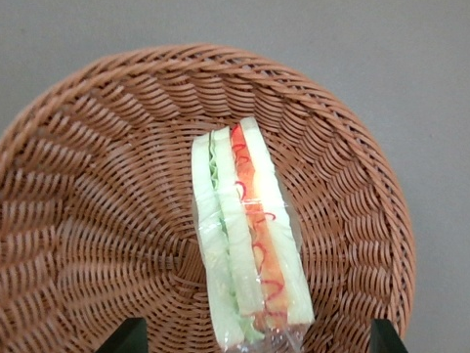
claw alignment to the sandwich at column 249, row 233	Left by 1.0 cm, up by 2.8 cm
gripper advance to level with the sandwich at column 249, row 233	4.9 cm
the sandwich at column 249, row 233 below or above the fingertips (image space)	Above
